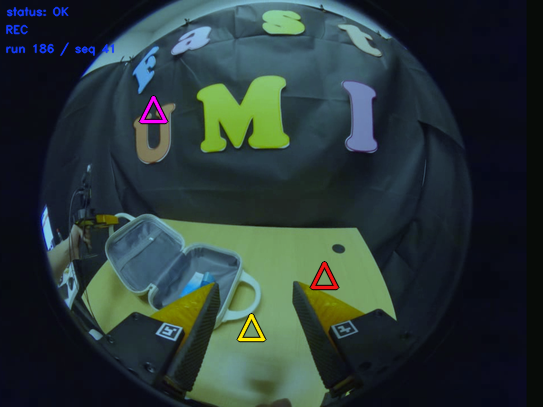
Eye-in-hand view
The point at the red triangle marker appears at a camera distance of 0.521m.
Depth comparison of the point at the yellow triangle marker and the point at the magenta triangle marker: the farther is the point at the magenta triangle marker.
